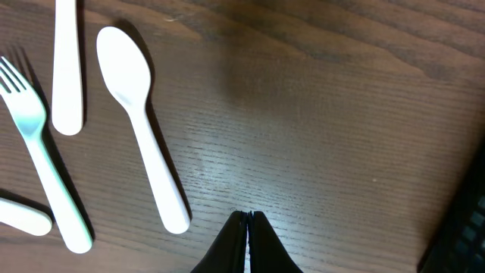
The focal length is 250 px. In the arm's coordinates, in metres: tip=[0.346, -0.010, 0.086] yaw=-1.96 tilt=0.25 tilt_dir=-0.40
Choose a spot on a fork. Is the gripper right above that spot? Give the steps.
Fork: at (20, 97)
Spot straight below the gripper: (243, 154)
Error right in the picture ≈ -0.163 m
Error up in the picture ≈ 0.042 m
Picture right, in the arm's axes = (cos(yaw), sin(yaw)) = (cos(-1.96), sin(-1.96)) = (-0.379, -0.925)
Picture up, in the arm's axes = (-sin(yaw), cos(yaw)) = (0.925, -0.379)
Move = error right * picture right + error up * picture up = -0.163 * (-0.379, -0.925) + 0.042 * (0.925, -0.379) = (0.101, 0.135) m
Goal = tip + move = (0.346, -0.010) + (0.101, 0.135) = (0.447, 0.125) m
Length of the move = sqrt(0.101^2 + 0.135^2) = 0.169 m
Lined up (within 0.02 m)? 0.169 >= 0.02, so no
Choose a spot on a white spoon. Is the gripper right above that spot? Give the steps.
White spoon: at (125, 70)
Spot straight below the gripper: (243, 154)
Error right in the picture ≈ -0.082 m
Error up in the picture ≈ 0.061 m
Picture right, in the arm's axes = (cos(yaw), sin(yaw)) = (cos(-1.96), sin(-1.96)) = (-0.379, -0.925)
Picture up, in the arm's axes = (-sin(yaw), cos(yaw)) = (0.925, -0.379)
Move = error right * picture right + error up * picture up = -0.082 * (-0.379, -0.925) + 0.061 * (0.925, -0.379) = (0.088, 0.053) m
Goal = tip + move = (0.346, -0.010) + (0.088, 0.053) = (0.434, 0.043) m
Length of the move = sqrt(0.088^2 + 0.053^2) = 0.103 m
Lined up (within 0.02 m)? 0.103 >= 0.02, so no
